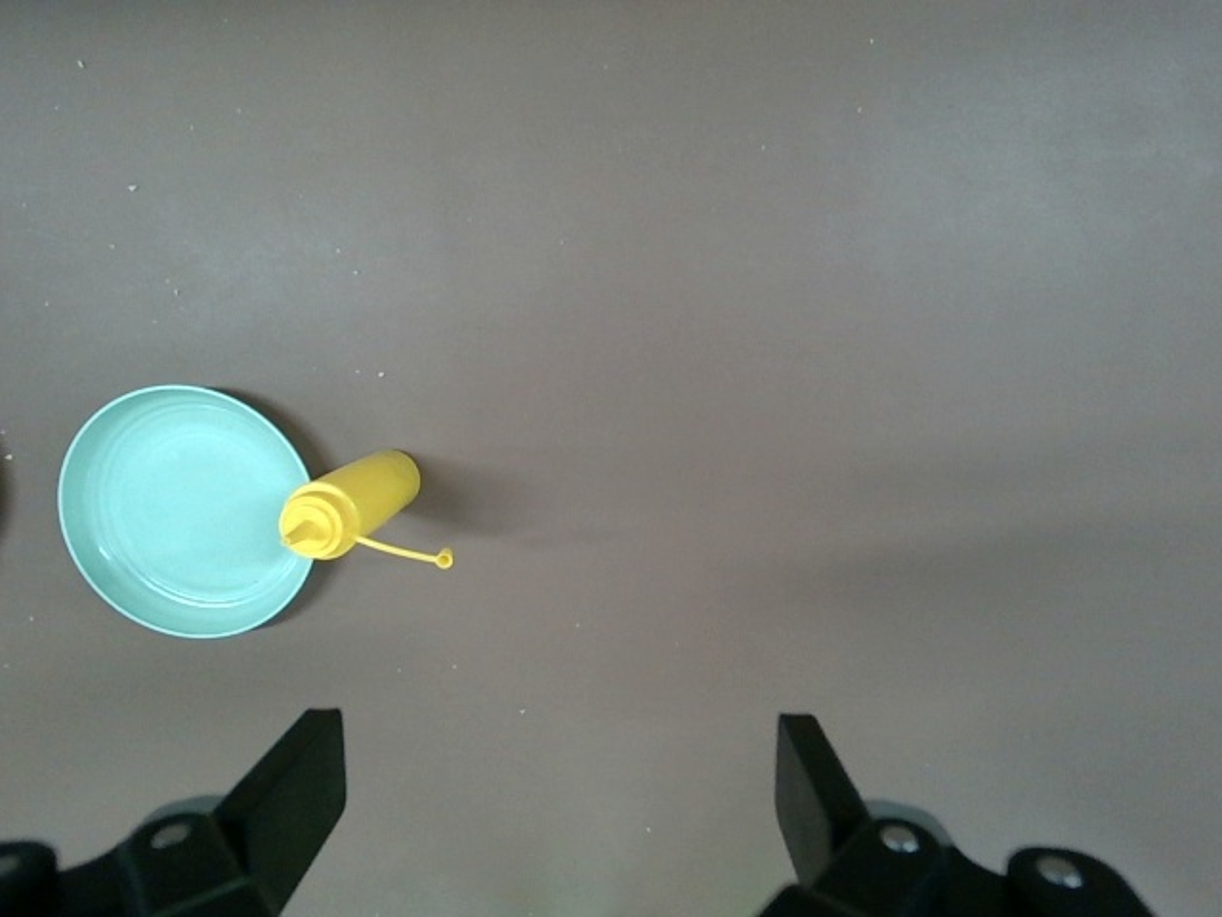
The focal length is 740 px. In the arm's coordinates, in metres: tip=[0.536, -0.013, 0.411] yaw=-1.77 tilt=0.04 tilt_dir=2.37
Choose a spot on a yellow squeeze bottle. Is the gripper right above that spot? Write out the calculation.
Yellow squeeze bottle: at (329, 516)
Going straight down, the gripper lands at: (607, 460)
Offset right in the image: about -0.157 m
Offset up in the image: about -0.008 m
Image right, in the arm's axes = (cos(yaw), sin(yaw)) = (cos(-1.77), sin(-1.77)) = (-0.198, -0.980)
Image up, in the arm's axes = (-sin(yaw), cos(yaw)) = (0.980, -0.198)
Move = offset right * image right + offset up * image up = -0.157 * (-0.198, -0.980) + (-0.008) * (0.980, -0.198) = (0.023, 0.155) m
Target = tip + move = (0.536, -0.013) + (0.023, 0.155) = (0.559, 0.142) m
Distance to move = sqrt(0.023^2 + 0.155^2) = 0.157 m
Lined up (within 0.02 m)? 0.157 >= 0.02, so no
